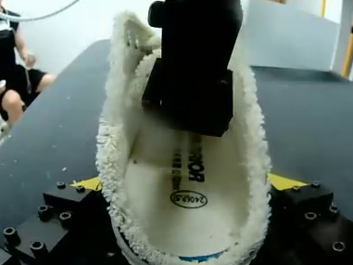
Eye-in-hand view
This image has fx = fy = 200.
Input: Pixel (195, 226) vs pixel (303, 1): is the first one nearer the camera?
Output: Yes.
Input: Is the cream insole at (190, 192) in excess of 0.2 meters from the lens?
Output: No.
Input: Which is more close to camera, pixel (240, 194) or pixel (306, 2)?
Output: pixel (240, 194)
Input: Quick one: depth of pixel (48, 67), in m? Leave out the unit.
Output: 1.45
Input: the depth at pixel (163, 211), in m? Leave out the unit.
Output: 0.08
Input: i need the depth for pixel (300, 150)
Report lengths in m. Leave out the unit.
Output: 0.16
